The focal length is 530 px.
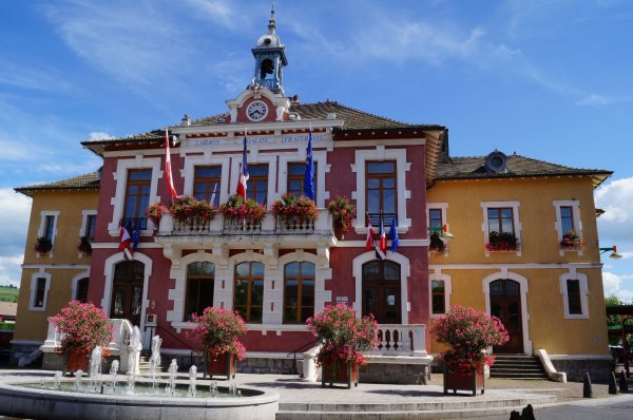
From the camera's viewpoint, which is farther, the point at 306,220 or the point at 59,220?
the point at 59,220

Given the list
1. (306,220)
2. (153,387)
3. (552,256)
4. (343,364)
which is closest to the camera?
(153,387)

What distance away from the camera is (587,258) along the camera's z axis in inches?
885

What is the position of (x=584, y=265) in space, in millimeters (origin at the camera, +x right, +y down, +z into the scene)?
(11392, 2350, 22359)

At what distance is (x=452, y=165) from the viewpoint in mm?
26203

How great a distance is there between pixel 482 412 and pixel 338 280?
7800mm

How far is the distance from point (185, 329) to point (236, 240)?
4.01 m

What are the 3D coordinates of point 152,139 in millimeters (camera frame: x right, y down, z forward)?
(-6639, -2839, 21328)

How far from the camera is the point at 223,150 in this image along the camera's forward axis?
68.6 ft

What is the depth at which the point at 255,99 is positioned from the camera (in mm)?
20875

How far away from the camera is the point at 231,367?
52.7 feet

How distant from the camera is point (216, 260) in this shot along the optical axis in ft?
64.5

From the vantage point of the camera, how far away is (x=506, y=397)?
1320 cm

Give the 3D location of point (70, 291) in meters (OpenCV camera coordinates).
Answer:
(-11.86, 3.94, 25.38)

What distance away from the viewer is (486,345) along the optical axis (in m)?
13.9

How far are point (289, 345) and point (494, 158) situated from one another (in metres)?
12.8

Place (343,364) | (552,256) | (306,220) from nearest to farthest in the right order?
(343,364) < (306,220) < (552,256)

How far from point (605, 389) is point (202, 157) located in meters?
16.9

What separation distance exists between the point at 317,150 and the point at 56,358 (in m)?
11.9

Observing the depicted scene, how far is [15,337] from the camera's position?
82.5 feet

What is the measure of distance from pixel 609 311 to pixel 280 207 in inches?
640

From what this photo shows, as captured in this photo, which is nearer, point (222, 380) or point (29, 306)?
point (222, 380)
